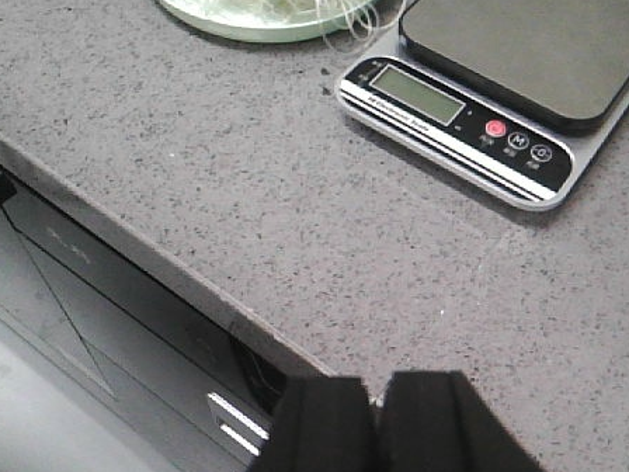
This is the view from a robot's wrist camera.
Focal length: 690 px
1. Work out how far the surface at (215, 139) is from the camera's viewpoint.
40.6 cm
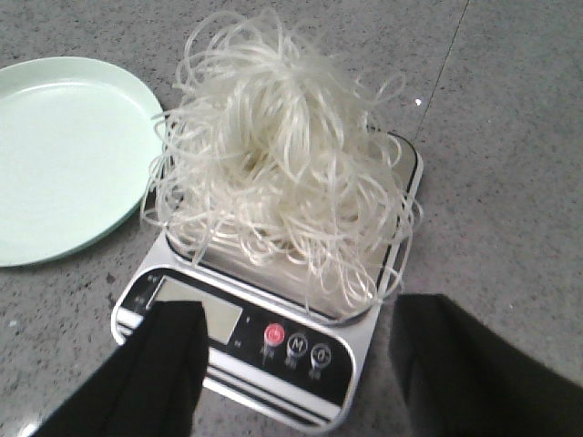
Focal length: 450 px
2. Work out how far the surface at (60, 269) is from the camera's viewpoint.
30.2 cm
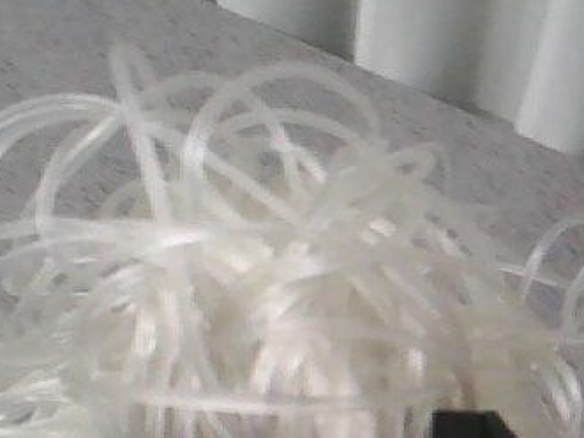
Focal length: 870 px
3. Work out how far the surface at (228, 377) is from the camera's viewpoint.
11.9 cm
